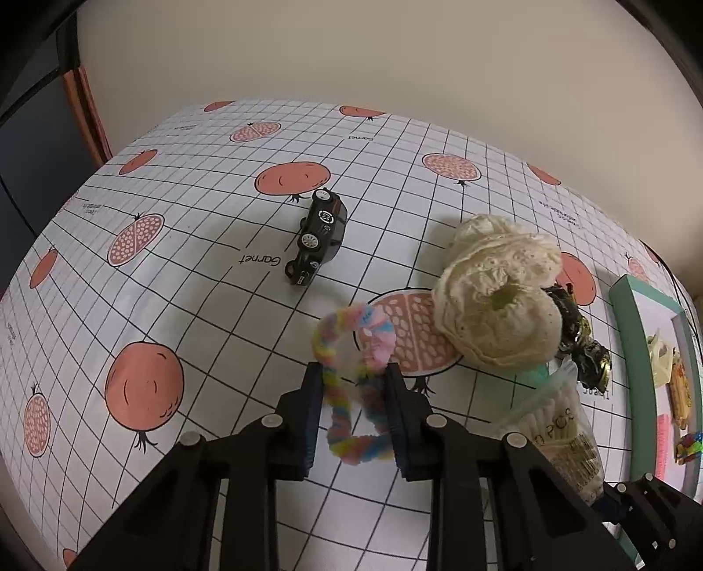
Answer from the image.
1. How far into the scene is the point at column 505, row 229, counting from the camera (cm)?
15.4 cm
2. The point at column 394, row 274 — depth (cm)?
17.9 cm
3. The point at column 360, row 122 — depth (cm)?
31.3 cm
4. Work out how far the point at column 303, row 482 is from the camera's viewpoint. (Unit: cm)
11.2 cm
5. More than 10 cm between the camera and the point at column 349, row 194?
Yes
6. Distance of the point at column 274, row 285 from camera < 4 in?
No
